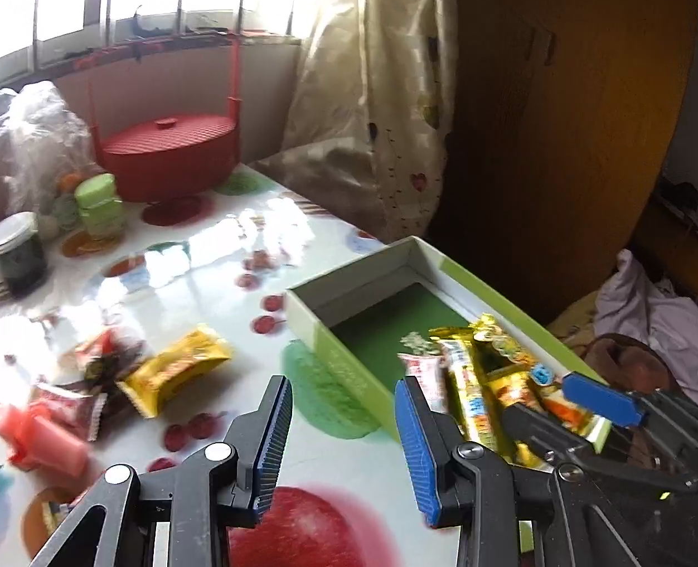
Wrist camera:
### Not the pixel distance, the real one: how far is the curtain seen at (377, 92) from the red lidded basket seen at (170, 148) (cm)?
42.7

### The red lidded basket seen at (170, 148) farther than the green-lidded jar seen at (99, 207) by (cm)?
6.3

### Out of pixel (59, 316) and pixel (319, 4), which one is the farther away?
pixel (319, 4)

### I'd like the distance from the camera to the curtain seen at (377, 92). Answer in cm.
61.1

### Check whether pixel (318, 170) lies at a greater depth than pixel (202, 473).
yes

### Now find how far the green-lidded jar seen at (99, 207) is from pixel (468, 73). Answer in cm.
89.6

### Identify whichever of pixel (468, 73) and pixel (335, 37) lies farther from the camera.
pixel (468, 73)

